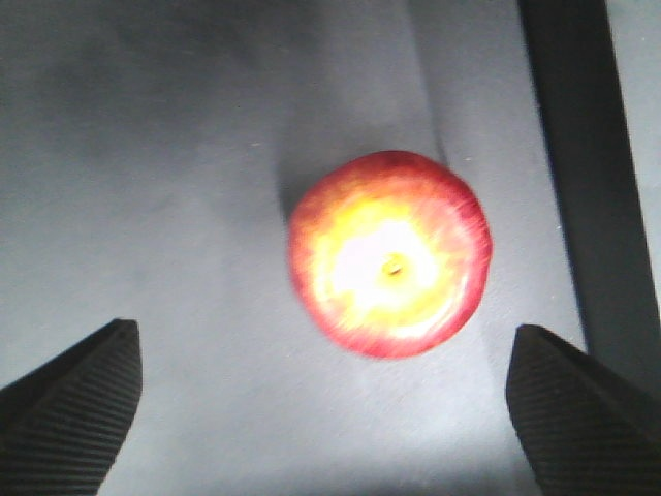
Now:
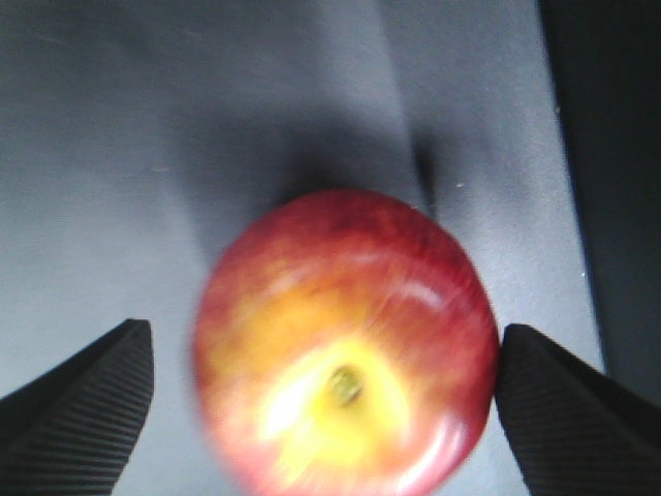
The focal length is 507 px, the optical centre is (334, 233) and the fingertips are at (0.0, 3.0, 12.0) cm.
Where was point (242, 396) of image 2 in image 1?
[325, 262]
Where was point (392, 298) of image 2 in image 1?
[424, 203]
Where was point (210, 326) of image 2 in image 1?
[305, 223]
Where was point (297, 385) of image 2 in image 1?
[360, 256]
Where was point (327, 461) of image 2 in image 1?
[381, 307]
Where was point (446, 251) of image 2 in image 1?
[454, 182]
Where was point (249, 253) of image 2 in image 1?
[333, 182]
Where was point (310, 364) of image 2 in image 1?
[372, 241]
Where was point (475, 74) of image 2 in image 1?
[480, 81]
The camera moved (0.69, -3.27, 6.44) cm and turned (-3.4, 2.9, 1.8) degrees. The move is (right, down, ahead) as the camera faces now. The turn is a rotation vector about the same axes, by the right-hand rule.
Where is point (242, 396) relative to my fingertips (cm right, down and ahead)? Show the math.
Match in image 1: (325, 262)
Lens distortion: small
Corrected for the turn = (325, 262) rotated by (3.4, -2.9, -1.8) degrees = (300, 233)
Parallax in y = 233 - 396 = -163 px
Pixels from centre = 233 - 233 = 0 px
Depth = (focal length · move down - pixels from centre · move ahead) / parallax = (507 · (-3.27) - 0 · 6.44) / (-163) = (-1657.89 - 0) / (-163) = -1657.89 / (-163) = 10.2 cm
Right of the camera = (x - centre x) · depth / focal length = (242 - 334) · 10.2 / 507 = -1.9 cm
Down from the camera = (y - centre y) · depth / focal length = (396 - 233) · 10.2 / 507 = 3.3 cm
Offset = (right, down, depth) - fingertips = (-1.9, 3.3, 10.2) - (0.0, 3.0, 12.0) = (-1.9, 0.3, -1.8) cm
Is that point where the fingertips would close? yes
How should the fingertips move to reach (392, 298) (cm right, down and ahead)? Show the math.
Match in image 1: (424, 203)
Lens distortion: small
Corrected for the turn = (424, 203) rotated by (3.4, -2.9, -1.8) degrees = (397, 171)
Parallax in y = 171 - 298 = -127 px
Pixels from centre = 171 - 233 = -62 px
Depth = (focal length · move down - pixels from centre · move ahead) / parallax = (507 · (-3.27) - (-62) · 6.44) / (-127) = (-1657.89 - (-399.28)) / (-127) = -1258.61 / (-127) = 9.9 cm
Right of the camera = (x - centre x) · depth / focal length = (392 - 334) · 9.9 / 507 = 1.1 cm
Down from the camera = (y - centre y) · depth / focal length = (298 - 233) · 9.9 / 507 = 1.3 cm
Offset = (right, down, depth) - fingertips = (1.1, 1.3, 9.9) - (0.0, 3.0, 12.0) = (1.1, -1.7, -2.1) cm
Is that point where the fingertips would close? no
